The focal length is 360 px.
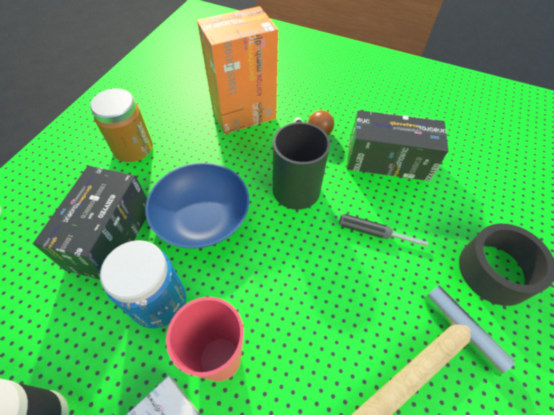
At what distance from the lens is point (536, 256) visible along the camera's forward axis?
460 millimetres

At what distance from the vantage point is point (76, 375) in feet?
1.33

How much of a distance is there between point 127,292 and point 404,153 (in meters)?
0.41

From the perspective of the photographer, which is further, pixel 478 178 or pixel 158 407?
pixel 478 178

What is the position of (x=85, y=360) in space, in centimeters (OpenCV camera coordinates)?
(-22.2, 17.8, 41.4)

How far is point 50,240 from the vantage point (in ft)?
1.35

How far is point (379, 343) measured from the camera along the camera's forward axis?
1.413 feet

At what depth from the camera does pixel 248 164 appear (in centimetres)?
58.0

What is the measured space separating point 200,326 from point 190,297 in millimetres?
84

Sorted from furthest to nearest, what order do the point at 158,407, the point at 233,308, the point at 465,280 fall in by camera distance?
1. the point at 465,280
2. the point at 158,407
3. the point at 233,308

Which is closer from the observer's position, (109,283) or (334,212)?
(109,283)

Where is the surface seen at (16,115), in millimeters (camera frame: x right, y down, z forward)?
(-1081, -384, 1483)

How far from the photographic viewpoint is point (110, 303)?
1.482 feet

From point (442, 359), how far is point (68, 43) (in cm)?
207.0

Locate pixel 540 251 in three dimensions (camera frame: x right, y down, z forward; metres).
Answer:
(0.334, 0.056, 0.452)

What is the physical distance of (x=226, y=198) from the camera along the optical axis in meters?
0.53

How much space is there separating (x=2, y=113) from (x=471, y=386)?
1.84 metres

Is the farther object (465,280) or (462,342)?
(465,280)

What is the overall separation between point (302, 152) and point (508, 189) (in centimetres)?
33.2

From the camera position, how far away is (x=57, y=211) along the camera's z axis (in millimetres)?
432

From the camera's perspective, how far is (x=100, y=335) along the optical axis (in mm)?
430

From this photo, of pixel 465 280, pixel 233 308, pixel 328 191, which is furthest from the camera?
pixel 328 191

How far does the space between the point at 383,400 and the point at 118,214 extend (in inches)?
14.70
